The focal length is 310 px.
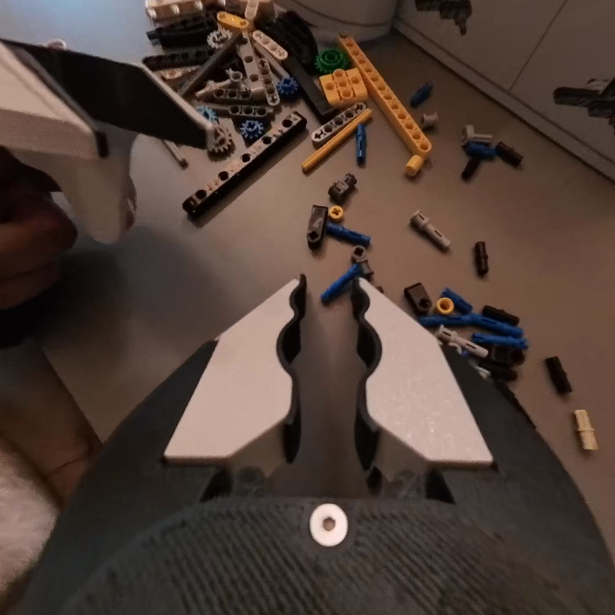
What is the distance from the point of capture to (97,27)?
0.750 feet

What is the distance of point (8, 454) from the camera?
0.16 m

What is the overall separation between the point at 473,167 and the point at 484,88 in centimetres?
5.9

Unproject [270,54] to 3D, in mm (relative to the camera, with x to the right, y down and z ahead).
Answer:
(-22, -161, 202)

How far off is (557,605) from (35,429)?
20.8 cm

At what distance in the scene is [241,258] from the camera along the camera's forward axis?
0.17 meters

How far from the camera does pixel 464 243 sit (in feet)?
0.52

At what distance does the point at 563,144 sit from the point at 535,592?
213mm

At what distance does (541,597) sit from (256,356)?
0.237 feet

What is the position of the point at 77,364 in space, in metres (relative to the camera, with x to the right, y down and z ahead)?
(-0.110, 0.027, 0.161)

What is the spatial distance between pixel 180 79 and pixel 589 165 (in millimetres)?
244

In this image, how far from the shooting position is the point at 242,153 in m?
0.19

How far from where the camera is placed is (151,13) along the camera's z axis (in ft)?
0.72

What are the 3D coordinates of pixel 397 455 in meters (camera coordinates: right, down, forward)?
(0.020, 0.032, 0.067)

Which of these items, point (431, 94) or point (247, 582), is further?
point (431, 94)

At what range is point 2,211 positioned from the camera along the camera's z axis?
13.9 cm

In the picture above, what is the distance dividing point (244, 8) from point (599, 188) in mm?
250

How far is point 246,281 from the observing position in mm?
164

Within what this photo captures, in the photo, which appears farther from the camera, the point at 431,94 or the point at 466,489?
the point at 431,94

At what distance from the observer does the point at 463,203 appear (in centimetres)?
16.4
